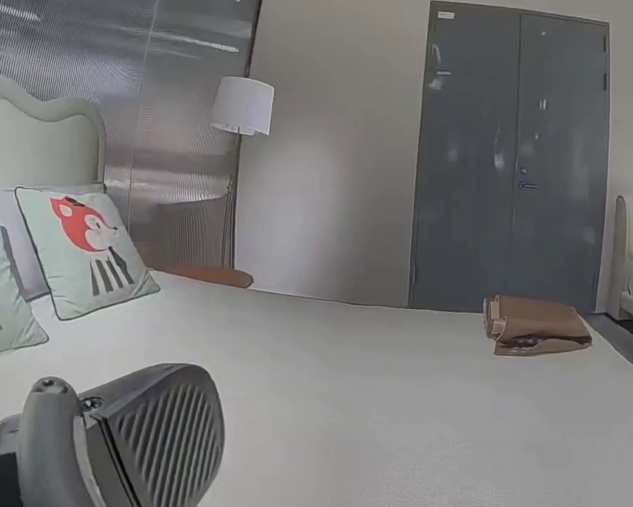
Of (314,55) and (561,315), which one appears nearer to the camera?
(561,315)

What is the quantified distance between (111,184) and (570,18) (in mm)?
3242

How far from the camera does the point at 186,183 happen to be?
2533 mm

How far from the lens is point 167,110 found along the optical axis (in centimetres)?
221.4

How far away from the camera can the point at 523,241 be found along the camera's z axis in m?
2.673

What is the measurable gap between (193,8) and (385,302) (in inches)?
93.88

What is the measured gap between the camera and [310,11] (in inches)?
111.01

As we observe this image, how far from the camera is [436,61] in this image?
2.620 m

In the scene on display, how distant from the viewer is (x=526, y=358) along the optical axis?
0.915 metres

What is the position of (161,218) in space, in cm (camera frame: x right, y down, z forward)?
(-91.7, -16.5, 232.7)

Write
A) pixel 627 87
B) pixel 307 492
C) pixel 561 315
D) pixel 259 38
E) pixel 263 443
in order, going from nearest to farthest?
pixel 307 492 < pixel 263 443 < pixel 561 315 < pixel 627 87 < pixel 259 38

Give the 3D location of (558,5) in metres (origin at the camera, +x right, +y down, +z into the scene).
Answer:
(1.742, -1.863, 2.258)

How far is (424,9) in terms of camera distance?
2568 millimetres

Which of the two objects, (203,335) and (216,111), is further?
(216,111)

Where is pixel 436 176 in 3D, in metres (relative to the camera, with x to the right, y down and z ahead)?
(0.842, -0.543, 2.761)

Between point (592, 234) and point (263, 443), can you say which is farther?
point (592, 234)

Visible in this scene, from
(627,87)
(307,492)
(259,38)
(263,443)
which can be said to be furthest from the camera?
(259,38)

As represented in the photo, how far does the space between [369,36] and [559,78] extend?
1487 mm

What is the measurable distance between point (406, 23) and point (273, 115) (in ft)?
4.004

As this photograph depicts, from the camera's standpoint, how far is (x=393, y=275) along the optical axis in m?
2.954

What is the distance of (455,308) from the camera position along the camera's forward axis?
2895 mm

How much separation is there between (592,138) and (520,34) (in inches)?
38.29

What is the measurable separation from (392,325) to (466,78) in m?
2.179
